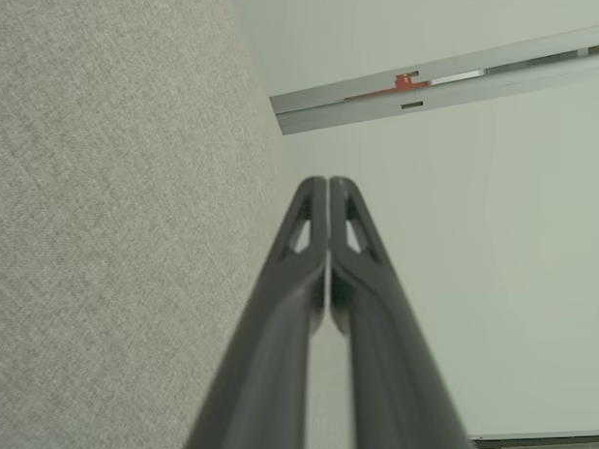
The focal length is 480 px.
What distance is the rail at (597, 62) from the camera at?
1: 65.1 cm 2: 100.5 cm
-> 1
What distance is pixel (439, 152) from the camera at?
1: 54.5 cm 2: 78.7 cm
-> 2
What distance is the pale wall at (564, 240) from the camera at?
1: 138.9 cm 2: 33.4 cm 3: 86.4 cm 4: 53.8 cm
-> 3
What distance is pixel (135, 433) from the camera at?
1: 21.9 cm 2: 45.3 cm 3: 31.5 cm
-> 1
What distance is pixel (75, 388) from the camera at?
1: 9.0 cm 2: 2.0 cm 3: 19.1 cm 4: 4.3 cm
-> 3
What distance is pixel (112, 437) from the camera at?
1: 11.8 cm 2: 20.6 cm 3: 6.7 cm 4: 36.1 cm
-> 2
